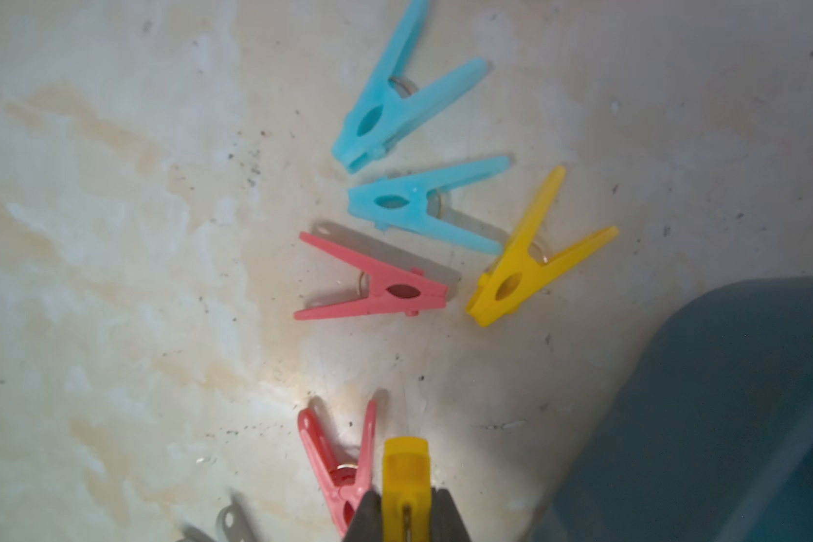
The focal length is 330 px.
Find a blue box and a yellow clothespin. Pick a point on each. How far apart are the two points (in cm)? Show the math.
Blue box: at (706, 415), depth: about 9.1 cm
Yellow clothespin: at (405, 468), depth: about 8.1 cm
Offset across the image: about 8.5 cm
Depth offset = 9.1 - 8.1 = 1.0 cm
Straight-line distance = sqrt(offset across the image^2 + depth offset^2) = sqrt(8.5^2 + 1.0^2) = 8.6 cm
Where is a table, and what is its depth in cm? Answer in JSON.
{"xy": [99, 252], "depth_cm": 12.8}
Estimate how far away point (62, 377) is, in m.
0.135
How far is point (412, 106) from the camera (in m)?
0.111
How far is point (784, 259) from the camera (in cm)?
12.2
